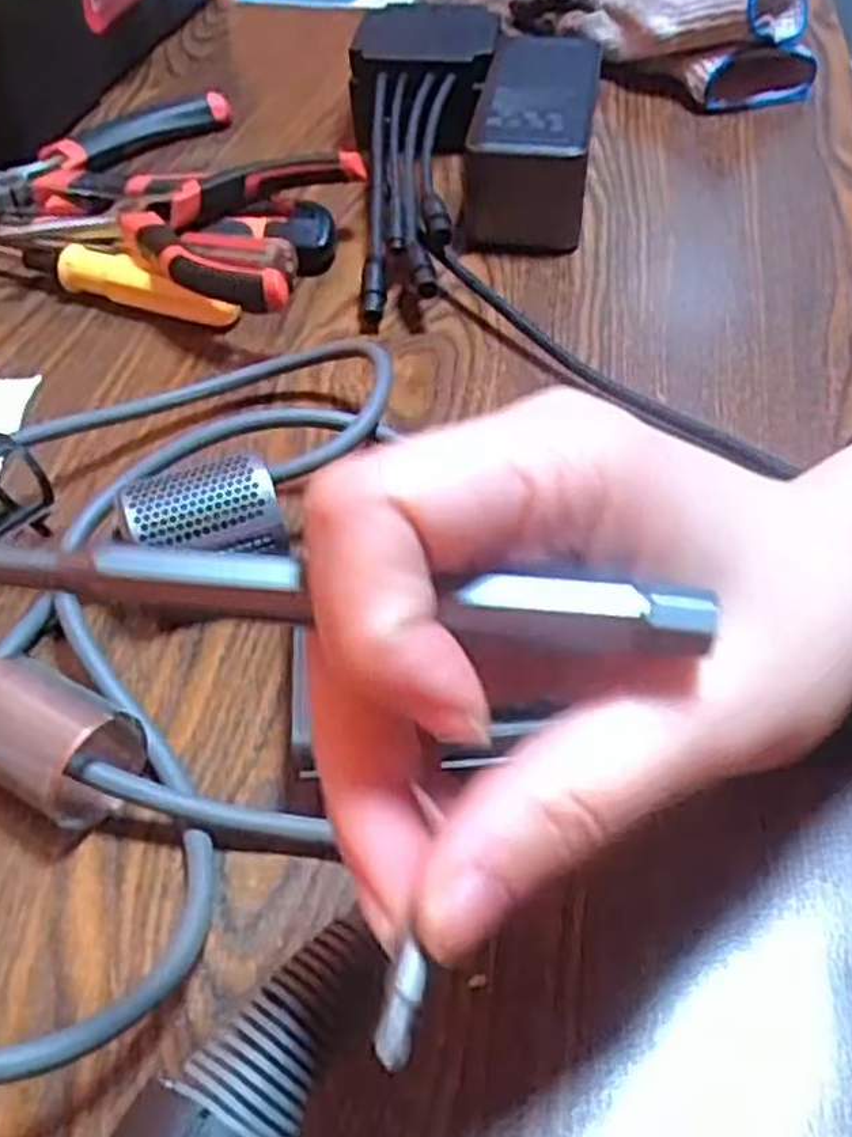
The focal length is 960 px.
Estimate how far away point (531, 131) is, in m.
0.437
